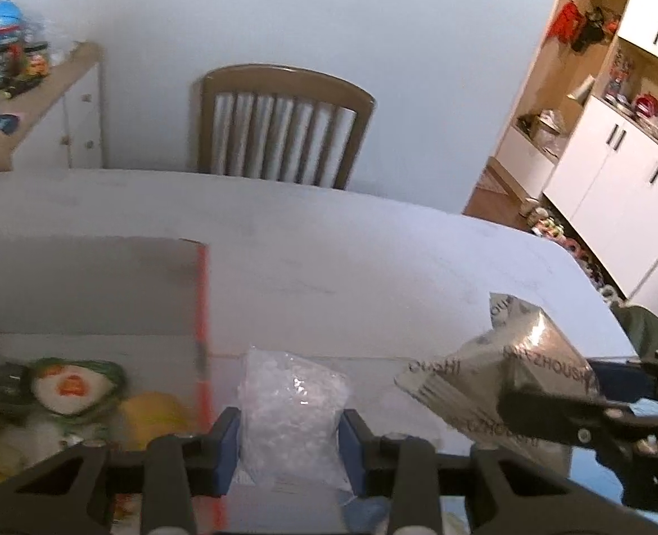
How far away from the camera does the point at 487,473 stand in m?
0.08

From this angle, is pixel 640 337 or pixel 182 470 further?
pixel 640 337

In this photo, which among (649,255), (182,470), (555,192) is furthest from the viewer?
(555,192)

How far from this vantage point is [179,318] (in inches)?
12.74

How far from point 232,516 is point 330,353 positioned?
0.564 ft

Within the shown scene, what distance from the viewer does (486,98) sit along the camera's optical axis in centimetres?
118.1

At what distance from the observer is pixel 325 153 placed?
3.641 ft

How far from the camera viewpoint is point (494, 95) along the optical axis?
3.855 feet

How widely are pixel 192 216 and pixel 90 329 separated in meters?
0.20

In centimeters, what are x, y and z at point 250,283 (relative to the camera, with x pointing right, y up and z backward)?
(-7.8, -1.6, -41.1)

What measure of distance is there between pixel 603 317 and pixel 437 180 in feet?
2.92

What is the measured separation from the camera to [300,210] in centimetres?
52.6

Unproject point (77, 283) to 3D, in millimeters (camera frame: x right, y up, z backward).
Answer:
(-190, -8, -278)

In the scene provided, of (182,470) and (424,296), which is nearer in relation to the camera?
(182,470)

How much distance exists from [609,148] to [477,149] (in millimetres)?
1236

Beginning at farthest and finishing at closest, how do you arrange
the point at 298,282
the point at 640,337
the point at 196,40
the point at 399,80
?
the point at 399,80
the point at 196,40
the point at 640,337
the point at 298,282

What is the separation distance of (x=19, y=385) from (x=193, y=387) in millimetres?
137

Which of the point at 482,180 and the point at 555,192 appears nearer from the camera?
the point at 555,192

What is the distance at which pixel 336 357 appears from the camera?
0.37 meters

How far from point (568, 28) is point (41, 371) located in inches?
127.06

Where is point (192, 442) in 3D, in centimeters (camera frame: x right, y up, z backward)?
(-3.3, -4.3, -9.3)

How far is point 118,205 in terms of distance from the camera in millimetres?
453

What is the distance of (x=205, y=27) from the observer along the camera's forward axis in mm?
898
